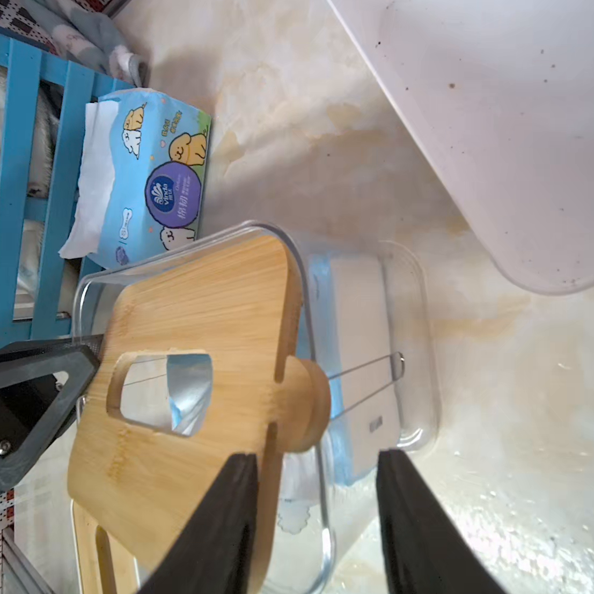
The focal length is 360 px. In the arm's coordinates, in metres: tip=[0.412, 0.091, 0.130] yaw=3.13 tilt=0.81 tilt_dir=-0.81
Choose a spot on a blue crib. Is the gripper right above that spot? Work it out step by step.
Blue crib: pixel (28, 66)
Spot straight below the gripper: (449, 394)
Gap right in the picture ≈ -0.312 m
Gap up in the picture ≈ 0.230 m
Picture right, in the arm's axes = (cos(yaw), sin(yaw)) = (cos(3.13), sin(3.13)) = (-1.000, 0.012)
Picture up, in the arm's axes = (-sin(yaw), cos(yaw)) = (-0.012, -1.000)
Move = gap right × picture right + gap up × picture up = -0.312 × (-1.000, 0.012) + 0.230 × (-0.012, -1.000) = (0.309, -0.234) m
New position = tip + move = (0.412, 0.091) + (0.309, -0.234) = (0.721, -0.143) m
Distance to move = √(0.309² + (-0.234)²) = 0.388 m
Lined up (within 0.02 m)? 0.388 ≥ 0.02, so no
